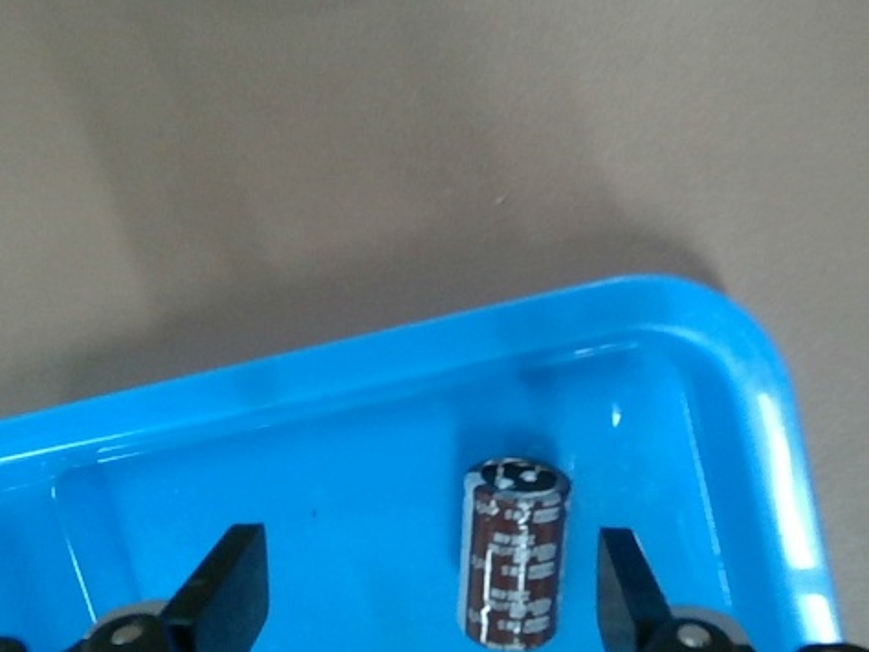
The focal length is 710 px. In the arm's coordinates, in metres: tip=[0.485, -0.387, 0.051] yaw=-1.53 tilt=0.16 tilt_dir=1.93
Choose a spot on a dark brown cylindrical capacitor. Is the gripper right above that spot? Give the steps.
Dark brown cylindrical capacitor: at (516, 495)
Spot straight below the gripper: (457, 516)
Gap right in the image: about 0.016 m
Gap up in the image: about 0.008 m
Image right, in the arm's axes = (cos(yaw), sin(yaw)) = (cos(-1.53), sin(-1.53)) = (0.041, -0.999)
Image up, in the arm's axes = (-sin(yaw), cos(yaw)) = (0.999, 0.041)
Move = gap right * image right + gap up * image up = 0.016 * (0.041, -0.999) + 0.008 * (0.999, 0.041) = (0.009, -0.016) m
Goal = tip + move = (0.485, -0.387) + (0.009, -0.016) = (0.494, -0.403) m
Distance to move = sqrt(0.009^2 + (-0.016)^2) = 0.018 m
Lined up (within 0.02 m)? 0.018 < 0.02, so yes
